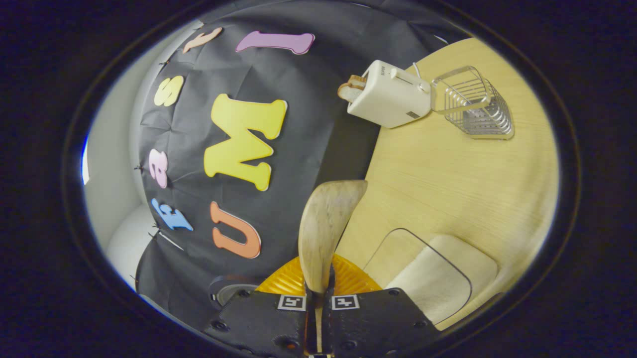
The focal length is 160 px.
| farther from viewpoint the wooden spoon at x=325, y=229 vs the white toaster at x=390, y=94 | white toaster |
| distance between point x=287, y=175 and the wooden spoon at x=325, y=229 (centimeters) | 50.8 |
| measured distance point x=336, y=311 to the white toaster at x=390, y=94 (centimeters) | 39.6 |
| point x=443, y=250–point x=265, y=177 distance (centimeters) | 58.0 |
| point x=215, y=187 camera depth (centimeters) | 60.5 |
